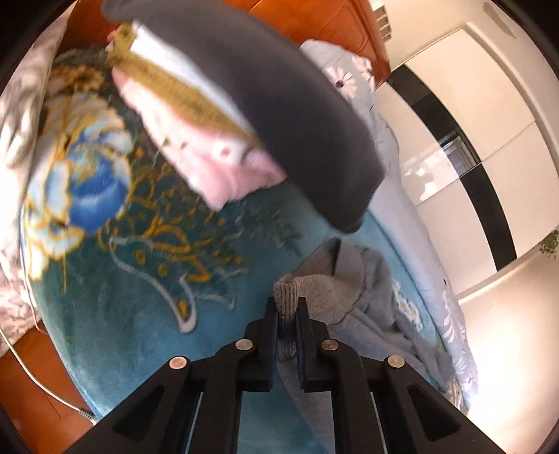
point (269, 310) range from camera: 107 mm
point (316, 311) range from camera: 190 mm
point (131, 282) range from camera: 121 mm
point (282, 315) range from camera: 113 mm
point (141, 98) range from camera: 162 mm
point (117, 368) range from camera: 88 mm
